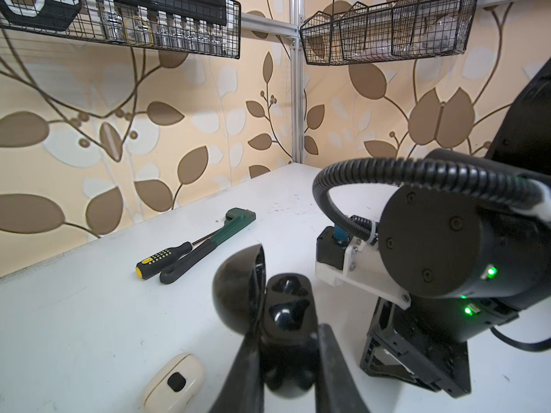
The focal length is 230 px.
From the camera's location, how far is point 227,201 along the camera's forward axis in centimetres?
63.7

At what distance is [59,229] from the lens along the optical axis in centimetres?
49.0

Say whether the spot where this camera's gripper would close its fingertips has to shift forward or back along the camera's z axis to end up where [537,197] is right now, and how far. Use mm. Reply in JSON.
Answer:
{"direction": "back", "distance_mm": 26}

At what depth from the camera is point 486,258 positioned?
0.289 ft

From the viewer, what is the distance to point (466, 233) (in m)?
0.09

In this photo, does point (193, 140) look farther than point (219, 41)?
Yes

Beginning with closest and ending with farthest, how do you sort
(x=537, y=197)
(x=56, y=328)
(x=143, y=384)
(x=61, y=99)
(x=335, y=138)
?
(x=537, y=197) → (x=143, y=384) → (x=56, y=328) → (x=61, y=99) → (x=335, y=138)

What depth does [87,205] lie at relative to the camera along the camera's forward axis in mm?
513

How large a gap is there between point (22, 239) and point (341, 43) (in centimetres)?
81.5

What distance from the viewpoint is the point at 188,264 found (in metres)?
0.40

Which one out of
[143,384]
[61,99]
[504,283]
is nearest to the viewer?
[504,283]

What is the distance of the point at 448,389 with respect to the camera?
15.9 cm

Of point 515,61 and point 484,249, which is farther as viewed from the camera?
point 515,61

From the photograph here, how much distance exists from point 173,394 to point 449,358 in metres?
0.24

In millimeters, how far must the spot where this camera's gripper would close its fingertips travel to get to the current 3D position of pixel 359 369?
211

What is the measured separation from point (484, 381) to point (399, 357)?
0.468ft

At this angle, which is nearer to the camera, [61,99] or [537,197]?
[537,197]

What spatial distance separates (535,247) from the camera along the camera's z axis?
0.318 ft

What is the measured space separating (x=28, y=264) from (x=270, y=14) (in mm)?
823

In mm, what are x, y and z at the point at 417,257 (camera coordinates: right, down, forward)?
(72, 24, 112)

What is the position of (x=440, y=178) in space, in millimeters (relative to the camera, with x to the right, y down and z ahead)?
(51, -8, 67)

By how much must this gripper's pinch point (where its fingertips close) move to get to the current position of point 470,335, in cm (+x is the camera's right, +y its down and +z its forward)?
(13.6, 3.7, 6.4)

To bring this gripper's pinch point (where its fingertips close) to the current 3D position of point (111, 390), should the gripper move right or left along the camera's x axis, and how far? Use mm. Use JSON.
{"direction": "left", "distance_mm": 176}

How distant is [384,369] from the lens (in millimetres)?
224

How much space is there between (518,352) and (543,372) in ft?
0.07

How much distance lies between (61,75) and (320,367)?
597 mm

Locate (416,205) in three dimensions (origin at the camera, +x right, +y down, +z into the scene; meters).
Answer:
(0.073, 0.000, 0.115)
